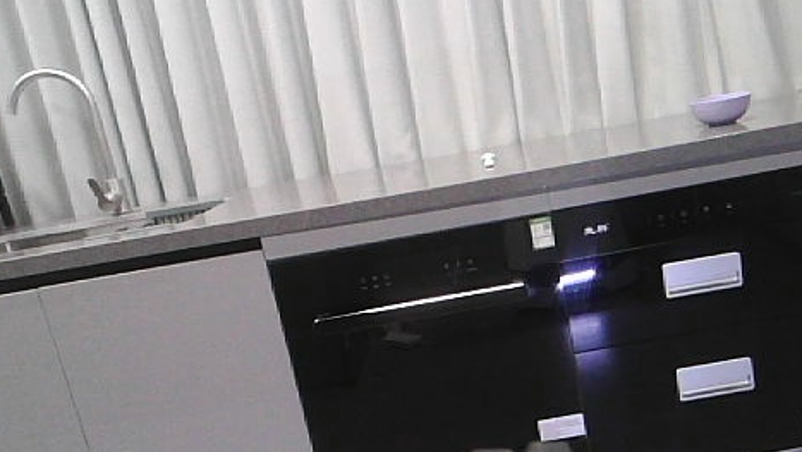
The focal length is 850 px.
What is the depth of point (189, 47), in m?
2.230
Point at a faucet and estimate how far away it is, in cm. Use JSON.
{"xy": [109, 193], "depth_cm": 213.0}
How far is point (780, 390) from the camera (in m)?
1.830
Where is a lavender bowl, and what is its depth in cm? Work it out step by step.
Pixel: (723, 107)
Edges: (694, 114), (747, 106)
Size in the image = √((747 − 694)² + (114 − 106)²) = 54 px
Physical size ≈ 10.9 cm
Depth = focal length × physical size ÷ size in the image = 850 × 10.9 ÷ 54 = 171.6 cm
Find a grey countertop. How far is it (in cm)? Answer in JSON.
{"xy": [414, 188], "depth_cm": 174.1}
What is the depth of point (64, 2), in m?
2.164
